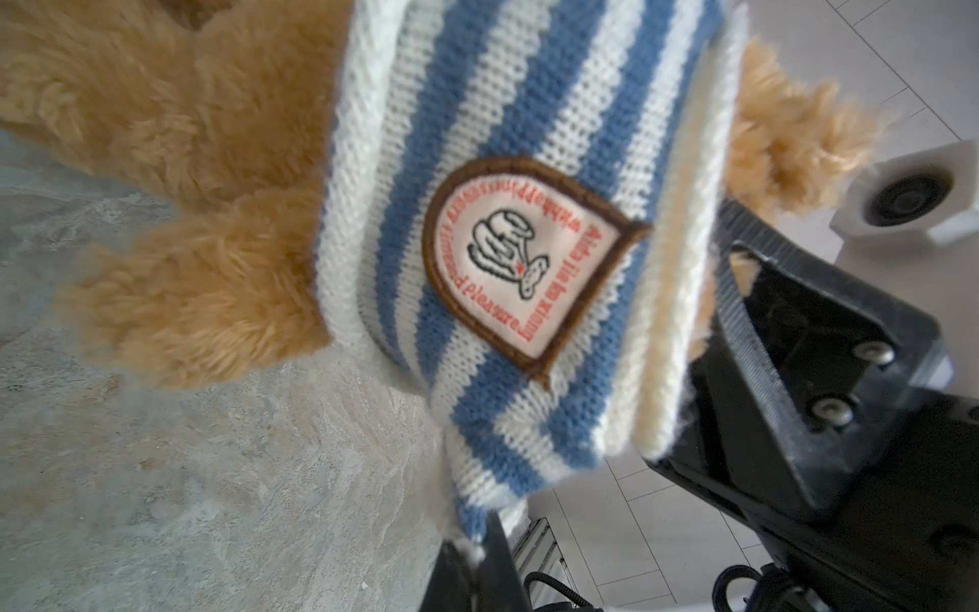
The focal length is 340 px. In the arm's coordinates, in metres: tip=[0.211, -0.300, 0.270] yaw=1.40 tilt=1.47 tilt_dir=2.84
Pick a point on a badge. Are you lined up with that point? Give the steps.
Badge: at (529, 271)
Going straight down, the gripper lands: below the picture
Gap right in the picture ≈ -0.048 m
Gap up in the picture ≈ 0.006 m
Picture right, in the arm's axes = (cos(yaw), sin(yaw)) = (cos(1.40), sin(1.40)) = (0.170, 0.985)
Picture up, in the arm's axes = (-sin(yaw), cos(yaw)) = (-0.985, 0.170)
Move = gap right · picture right + gap up · picture up = -0.048 · (0.170, 0.985) + 0.006 · (-0.985, 0.170) = (-0.014, -0.046) m
Target = tip + move = (0.211, -0.300) + (-0.014, -0.046) = (0.197, -0.346) m
Distance to move = √((-0.014)² + (-0.046)²) = 0.048 m
Lined up (within 0.02 m)? 0.048 ≥ 0.02, so no
